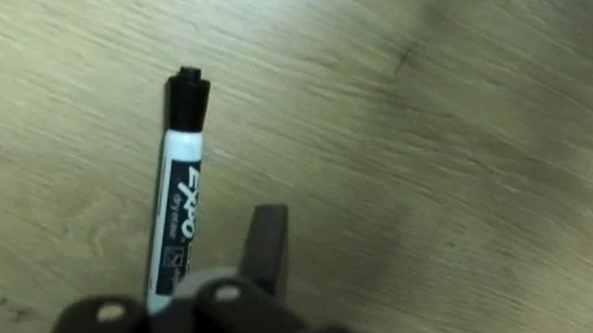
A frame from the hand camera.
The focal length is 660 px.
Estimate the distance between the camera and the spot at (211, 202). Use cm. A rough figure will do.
32 cm or so.
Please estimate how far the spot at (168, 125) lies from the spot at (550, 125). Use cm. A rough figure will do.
19 cm
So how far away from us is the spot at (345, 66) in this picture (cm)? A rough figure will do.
32 cm or so.
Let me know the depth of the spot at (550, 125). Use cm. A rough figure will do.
Its depth is about 34 cm.
